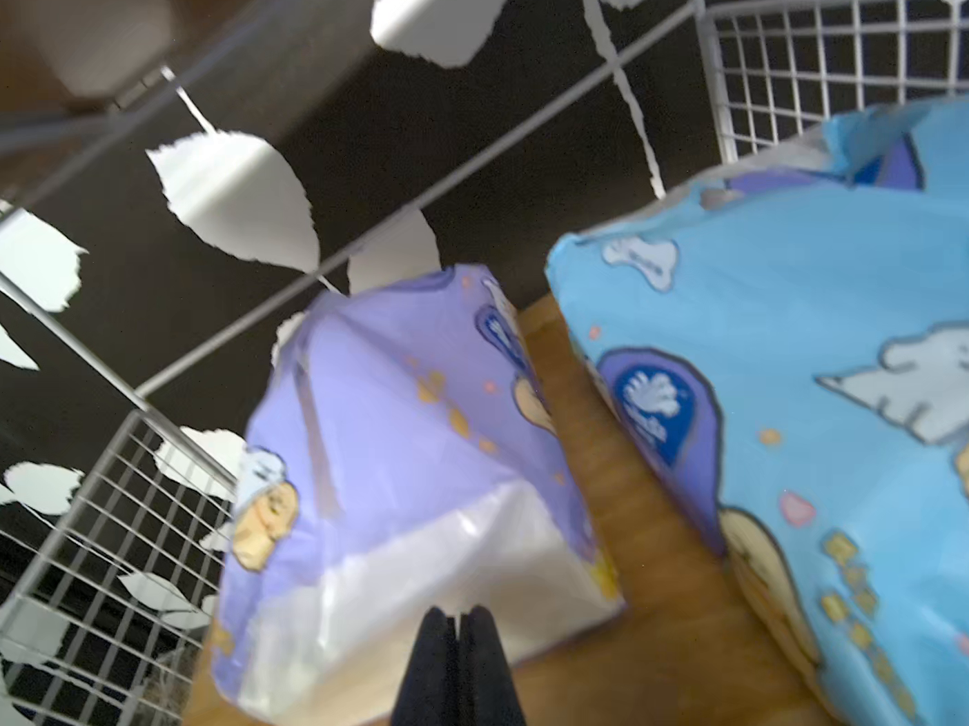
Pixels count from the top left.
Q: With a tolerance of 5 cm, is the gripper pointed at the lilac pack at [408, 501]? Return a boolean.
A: true
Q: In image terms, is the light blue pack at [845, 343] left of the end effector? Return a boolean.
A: false
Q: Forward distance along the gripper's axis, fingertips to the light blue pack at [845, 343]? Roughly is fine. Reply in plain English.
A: Projected onto the approach axis, the distance from the fingertips to the light blue pack at [845, 343] comes to 1 cm.
